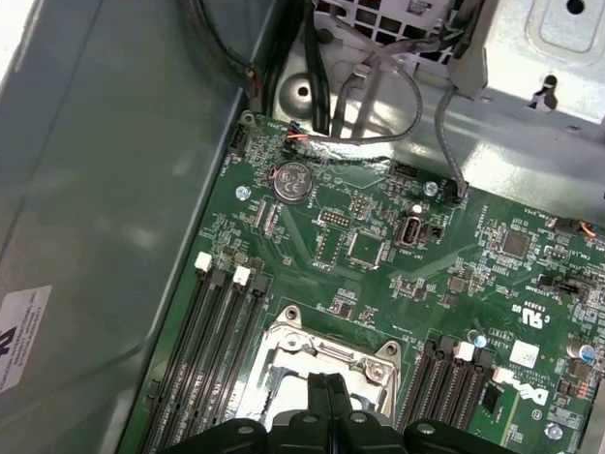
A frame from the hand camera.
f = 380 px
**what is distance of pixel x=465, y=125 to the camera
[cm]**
22.0 centimeters

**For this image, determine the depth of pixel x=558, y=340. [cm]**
19.7 centimeters

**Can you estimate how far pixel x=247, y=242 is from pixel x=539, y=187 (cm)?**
16.8 centimeters

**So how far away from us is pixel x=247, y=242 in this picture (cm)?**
20.6 centimeters

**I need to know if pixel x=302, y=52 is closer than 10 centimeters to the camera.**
no

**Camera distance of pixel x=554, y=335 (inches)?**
7.8 inches

